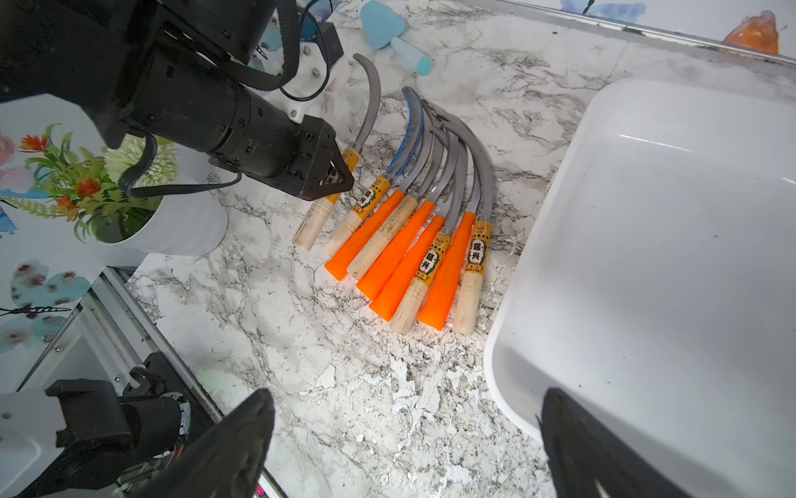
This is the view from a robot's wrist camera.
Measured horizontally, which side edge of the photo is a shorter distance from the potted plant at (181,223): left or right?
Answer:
left
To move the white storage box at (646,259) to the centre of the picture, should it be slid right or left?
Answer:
left
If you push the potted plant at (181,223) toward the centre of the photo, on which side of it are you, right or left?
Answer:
left
